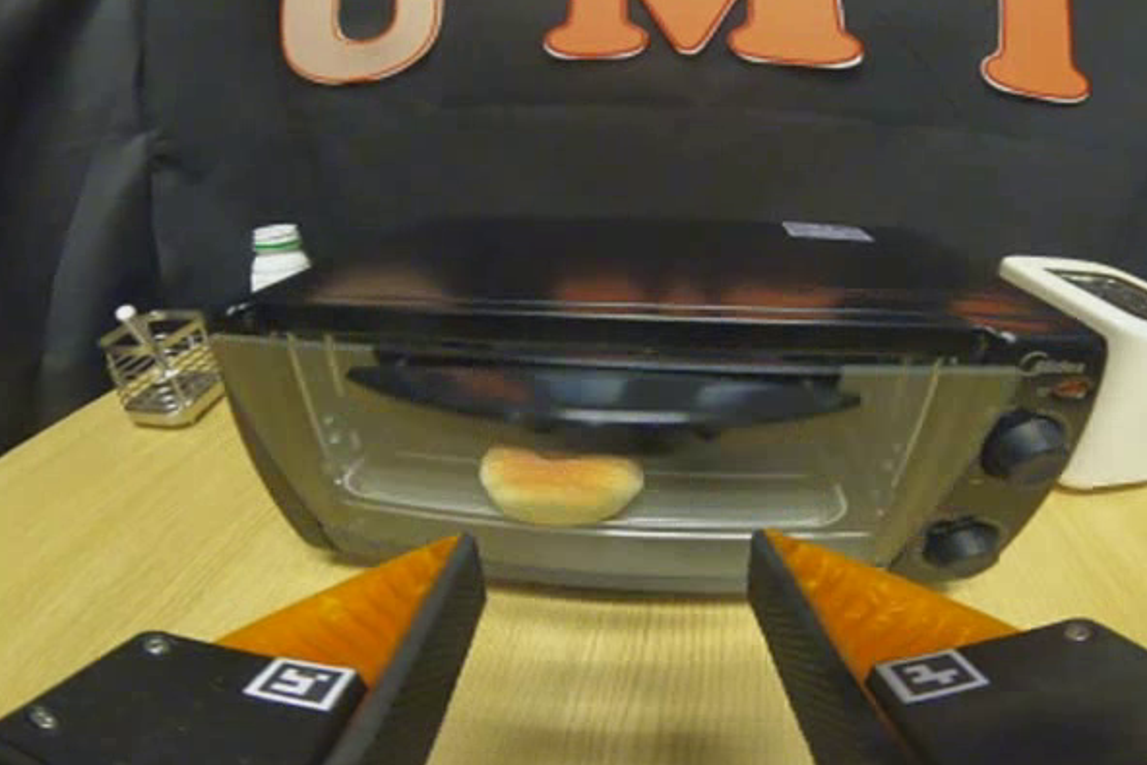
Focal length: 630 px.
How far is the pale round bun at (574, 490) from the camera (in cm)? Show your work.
Actual size ≈ 6.9 cm
Endpoints: (479, 481), (635, 497)
Apparent size = √((635 - 479)² + (497 - 481)²) = 157 px
Distance = focal length · actual size / apparent size = 630 · 6.9 / 157 = 27.7 cm
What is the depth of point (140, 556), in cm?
32.7
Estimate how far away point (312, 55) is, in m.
0.71
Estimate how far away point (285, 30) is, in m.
0.70
